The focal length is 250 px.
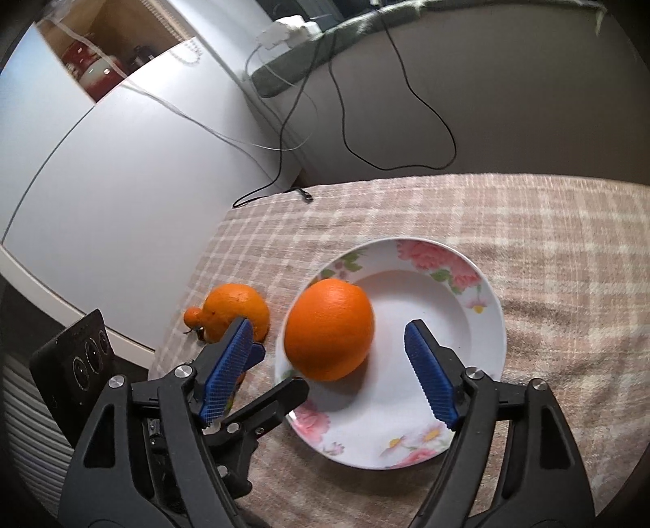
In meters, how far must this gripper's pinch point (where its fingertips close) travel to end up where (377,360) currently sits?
0.079

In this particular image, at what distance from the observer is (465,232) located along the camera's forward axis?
0.681ft

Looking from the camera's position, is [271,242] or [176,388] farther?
[271,242]

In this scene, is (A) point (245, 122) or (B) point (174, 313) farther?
(A) point (245, 122)

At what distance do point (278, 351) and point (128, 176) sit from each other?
42.4 cm

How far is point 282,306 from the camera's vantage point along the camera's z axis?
0.274m

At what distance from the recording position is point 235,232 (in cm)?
43.0

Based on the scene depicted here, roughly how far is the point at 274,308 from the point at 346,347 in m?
0.146

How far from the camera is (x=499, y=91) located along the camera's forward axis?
30.1cm

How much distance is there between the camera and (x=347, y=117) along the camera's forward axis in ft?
1.636

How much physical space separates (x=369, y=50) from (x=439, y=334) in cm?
47.0

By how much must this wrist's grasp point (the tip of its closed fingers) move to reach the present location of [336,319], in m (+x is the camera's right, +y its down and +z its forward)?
(0.005, 0.003, 0.026)

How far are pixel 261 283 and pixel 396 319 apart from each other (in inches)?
7.38

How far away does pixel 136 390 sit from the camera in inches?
2.39

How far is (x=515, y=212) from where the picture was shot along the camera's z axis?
0.186 m

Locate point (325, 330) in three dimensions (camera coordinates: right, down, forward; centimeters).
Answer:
(-0.1, 4.6, 15.3)

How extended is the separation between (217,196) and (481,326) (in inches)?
21.02

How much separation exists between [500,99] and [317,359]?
1.689 feet

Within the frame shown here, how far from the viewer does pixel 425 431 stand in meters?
0.120

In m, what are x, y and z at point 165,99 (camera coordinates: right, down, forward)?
(-0.338, -0.332, 0.368)

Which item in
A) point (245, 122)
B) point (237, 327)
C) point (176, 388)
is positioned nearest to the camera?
point (176, 388)

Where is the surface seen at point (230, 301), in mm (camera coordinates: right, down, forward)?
(-95, 44, 233)

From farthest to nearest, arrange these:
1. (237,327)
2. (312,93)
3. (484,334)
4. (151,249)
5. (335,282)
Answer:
(312,93)
(151,249)
(335,282)
(484,334)
(237,327)

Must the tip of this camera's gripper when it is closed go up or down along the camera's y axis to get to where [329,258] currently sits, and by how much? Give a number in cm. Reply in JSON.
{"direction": "up", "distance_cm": 3.5}

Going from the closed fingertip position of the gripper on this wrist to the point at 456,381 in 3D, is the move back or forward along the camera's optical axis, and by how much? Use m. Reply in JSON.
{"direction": "back", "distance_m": 0.061}

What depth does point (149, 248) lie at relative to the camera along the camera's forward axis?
390mm

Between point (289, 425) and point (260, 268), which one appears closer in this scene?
point (289, 425)
